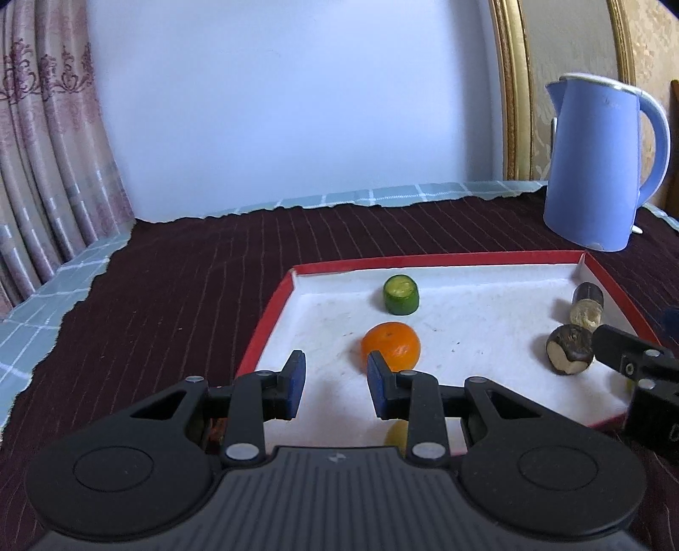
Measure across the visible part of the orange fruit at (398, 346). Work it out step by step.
Actual size ≈ 4.3 cm
Endpoints: (361, 346), (420, 346)
Size in the image = 420 - 361 = 59 px
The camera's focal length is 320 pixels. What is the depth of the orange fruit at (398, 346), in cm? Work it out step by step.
Distance = focal length * actual size / size in the image = 320 * 4.3 / 59 = 23.3 cm
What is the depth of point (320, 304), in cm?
30.9
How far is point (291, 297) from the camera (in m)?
0.299
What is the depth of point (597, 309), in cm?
19.8
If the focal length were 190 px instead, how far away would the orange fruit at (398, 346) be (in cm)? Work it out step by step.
Distance = focal length * actual size / size in the image = 190 * 4.3 / 59 = 13.8 cm
